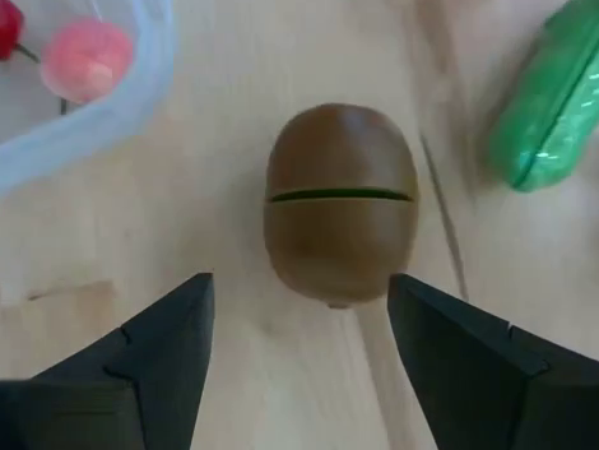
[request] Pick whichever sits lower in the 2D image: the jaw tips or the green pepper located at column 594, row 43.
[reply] the jaw tips
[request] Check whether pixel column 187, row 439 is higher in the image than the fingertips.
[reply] no
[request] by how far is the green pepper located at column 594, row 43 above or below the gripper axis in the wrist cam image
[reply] up by 2.5 in
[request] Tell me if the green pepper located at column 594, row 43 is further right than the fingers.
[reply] yes
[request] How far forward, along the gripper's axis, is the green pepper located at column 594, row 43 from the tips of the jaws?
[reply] 2.4 in
